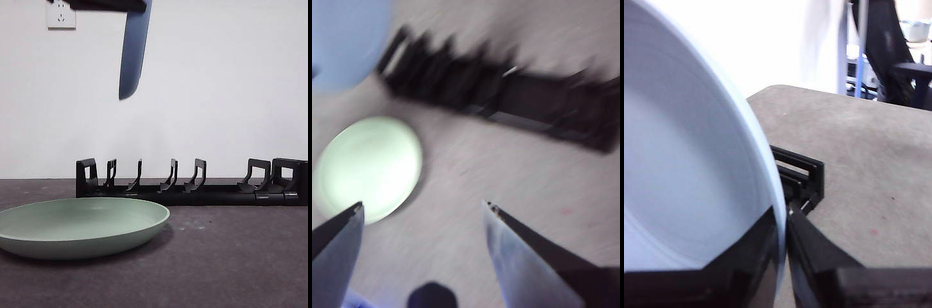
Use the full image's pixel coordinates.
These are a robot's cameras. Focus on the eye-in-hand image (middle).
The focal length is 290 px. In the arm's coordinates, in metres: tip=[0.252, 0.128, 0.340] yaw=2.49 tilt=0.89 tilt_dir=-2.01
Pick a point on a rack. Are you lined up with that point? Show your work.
Rack: pixel (507, 90)
Where the gripper would land if lowered vertically: (484, 276)
Offset right in the picture: about 0.068 m
Offset up in the picture: about 0.302 m
Picture right, in the arm's axes = (cos(yaw), sin(yaw)) = (cos(2.49), sin(2.49)) = (-0.795, 0.606)
Picture up, in the arm's axes = (-sin(yaw), cos(yaw)) = (-0.606, -0.795)
Move = offset right * picture right + offset up * picture up = 0.068 * (-0.795, 0.606) + 0.302 * (-0.606, -0.795) = (-0.237, -0.199) m
New position = tip + move = (0.252, 0.128) + (-0.237, -0.199) = (0.015, -0.071) m
Distance to move = sqrt((-0.237)^2 + (-0.199)^2) = 0.309 m
Lined up (within 0.02 m)? 0.309 >= 0.02, so no
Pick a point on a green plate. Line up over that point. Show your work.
Green plate: pixel (369, 167)
Where the gripper would land if lowered vertically: (484, 276)
Offset right in the picture: about -0.194 m
Offset up in the picture: about 0.189 m
Picture right, in the arm's axes = (cos(yaw), sin(yaw)) = (cos(2.49), sin(2.49)) = (-0.795, 0.606)
Picture up, in the arm's axes = (-sin(yaw), cos(yaw)) = (-0.606, -0.795)
Move = offset right * picture right + offset up * picture up = -0.194 * (-0.795, 0.606) + 0.189 * (-0.606, -0.795) = (0.040, -0.268) m
New position = tip + move = (0.252, 0.128) + (0.040, -0.268) = (0.292, -0.140) m
Distance to move = sqrt(0.040^2 + (-0.268)^2) = 0.271 m
Lined up to begin with (within 0.02 m)? 0.271 >= 0.02, so no
